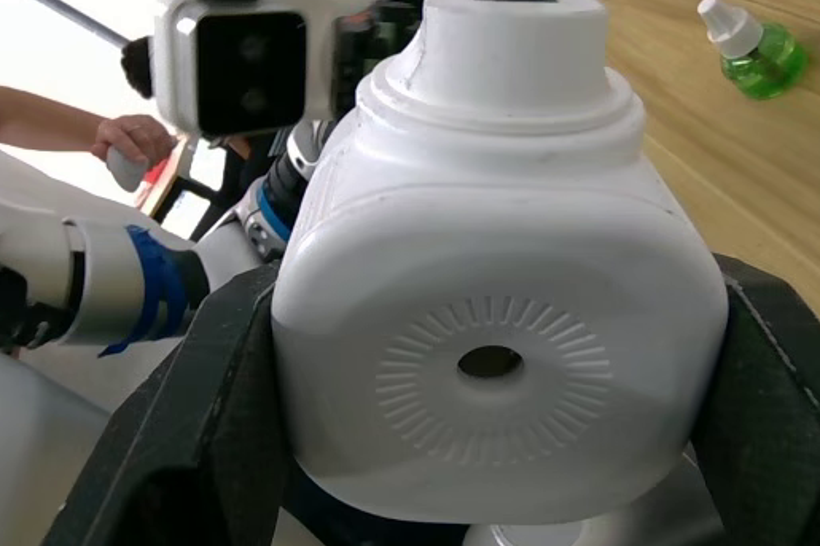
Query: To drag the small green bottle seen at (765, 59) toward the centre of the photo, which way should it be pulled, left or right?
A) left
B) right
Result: A
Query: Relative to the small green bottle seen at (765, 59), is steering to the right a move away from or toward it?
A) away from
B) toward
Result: B
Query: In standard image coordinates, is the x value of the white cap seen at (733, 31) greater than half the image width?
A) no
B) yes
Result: B
